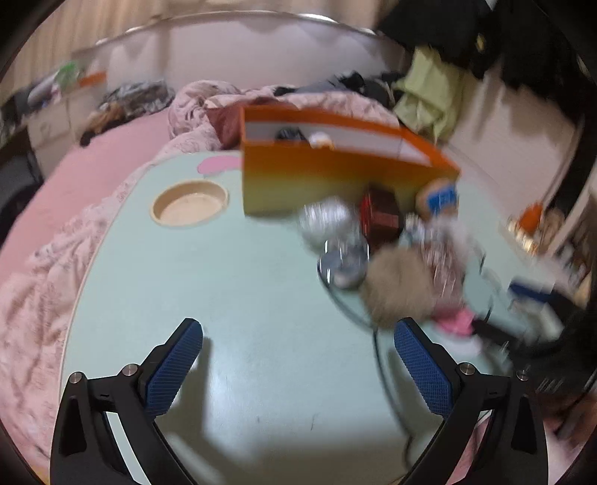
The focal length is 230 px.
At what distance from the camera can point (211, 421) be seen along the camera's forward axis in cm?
8.5

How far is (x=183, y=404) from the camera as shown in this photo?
0.088m

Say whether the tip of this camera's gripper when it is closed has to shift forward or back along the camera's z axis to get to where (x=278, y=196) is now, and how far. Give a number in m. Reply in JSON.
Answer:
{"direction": "forward", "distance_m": 0.048}

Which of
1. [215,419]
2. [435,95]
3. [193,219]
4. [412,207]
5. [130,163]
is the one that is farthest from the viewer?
[435,95]

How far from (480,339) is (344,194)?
0.174m

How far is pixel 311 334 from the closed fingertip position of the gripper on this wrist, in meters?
0.015

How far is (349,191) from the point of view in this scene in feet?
0.611

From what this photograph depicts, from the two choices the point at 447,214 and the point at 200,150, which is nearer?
the point at 447,214

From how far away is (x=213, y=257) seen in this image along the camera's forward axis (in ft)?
0.513

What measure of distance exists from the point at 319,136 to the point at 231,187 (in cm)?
11.9

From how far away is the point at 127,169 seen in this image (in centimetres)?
45.8

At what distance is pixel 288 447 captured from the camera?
3.24 inches

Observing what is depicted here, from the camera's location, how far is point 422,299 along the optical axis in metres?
0.118

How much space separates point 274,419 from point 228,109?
0.448m

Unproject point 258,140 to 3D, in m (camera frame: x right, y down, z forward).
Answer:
(-0.046, -0.142, 0.248)

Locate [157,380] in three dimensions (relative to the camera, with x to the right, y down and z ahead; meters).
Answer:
(-0.048, 0.043, 0.060)

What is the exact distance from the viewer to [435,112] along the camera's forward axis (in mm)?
750

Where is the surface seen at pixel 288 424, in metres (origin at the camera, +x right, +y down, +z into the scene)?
(-0.004, 0.083, 0.091)

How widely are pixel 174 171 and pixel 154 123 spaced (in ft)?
2.871

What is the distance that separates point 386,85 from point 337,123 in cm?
109.5

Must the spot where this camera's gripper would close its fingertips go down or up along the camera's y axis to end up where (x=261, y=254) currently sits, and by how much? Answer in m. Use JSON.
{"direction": "up", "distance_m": 0.036}

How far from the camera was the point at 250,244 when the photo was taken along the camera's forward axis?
6.65 inches

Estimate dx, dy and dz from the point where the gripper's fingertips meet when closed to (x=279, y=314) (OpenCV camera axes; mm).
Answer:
(-10, 0, 4)

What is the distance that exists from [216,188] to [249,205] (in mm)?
61

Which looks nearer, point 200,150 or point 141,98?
point 200,150

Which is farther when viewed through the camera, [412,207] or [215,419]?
[412,207]

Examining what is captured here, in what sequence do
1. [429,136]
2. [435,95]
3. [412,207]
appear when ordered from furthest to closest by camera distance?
1. [429,136]
2. [435,95]
3. [412,207]
